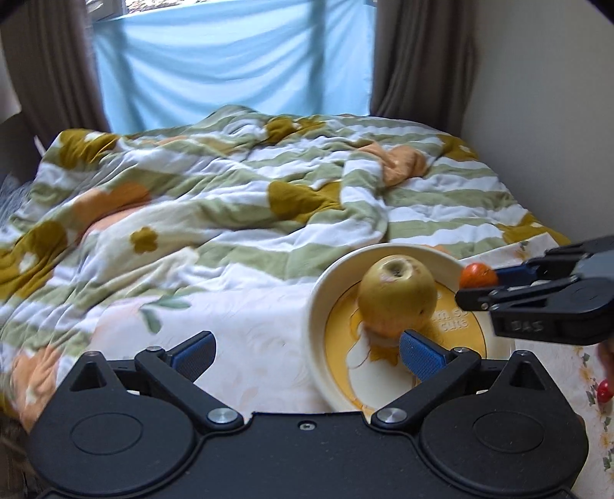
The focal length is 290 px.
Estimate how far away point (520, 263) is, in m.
0.312
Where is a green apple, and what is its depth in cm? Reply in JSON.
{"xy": [397, 291], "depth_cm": 20.7}
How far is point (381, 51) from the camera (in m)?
0.907
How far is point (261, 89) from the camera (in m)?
1.091
